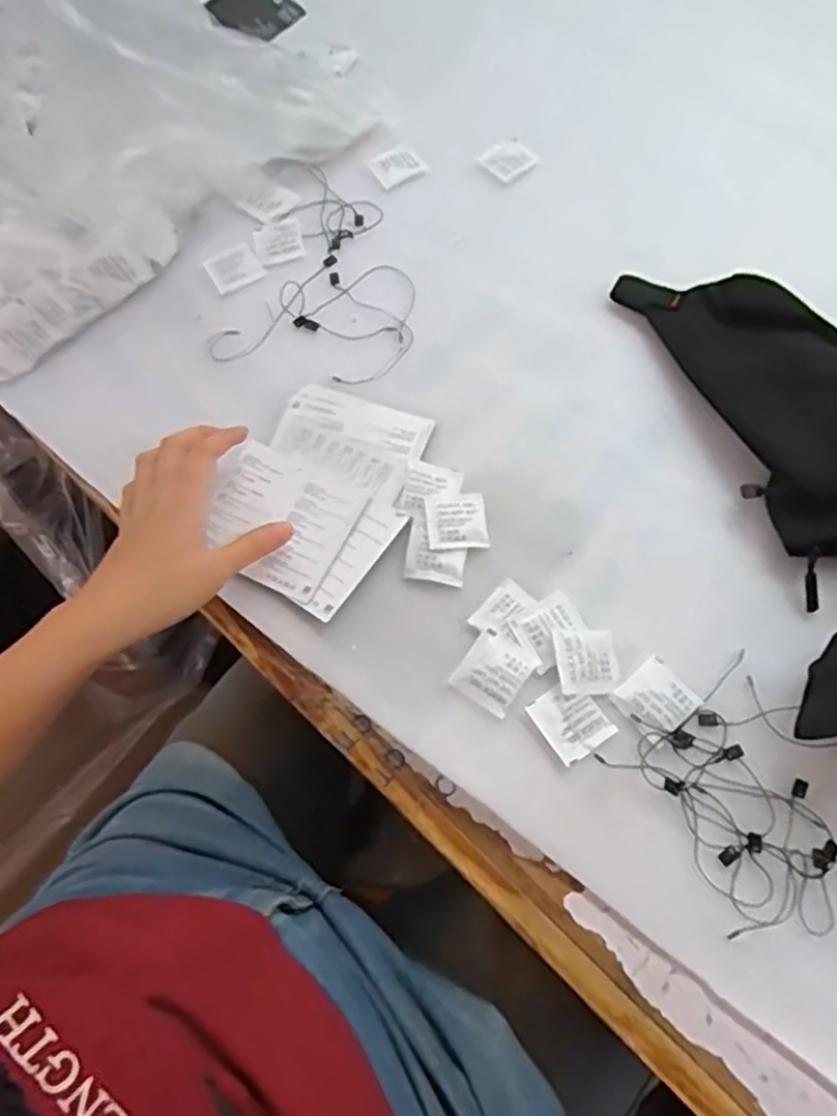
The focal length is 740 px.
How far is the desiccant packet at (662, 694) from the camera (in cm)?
44.0
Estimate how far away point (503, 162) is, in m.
0.627
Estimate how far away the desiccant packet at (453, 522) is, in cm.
49.4
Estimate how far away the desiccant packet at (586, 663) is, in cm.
44.6
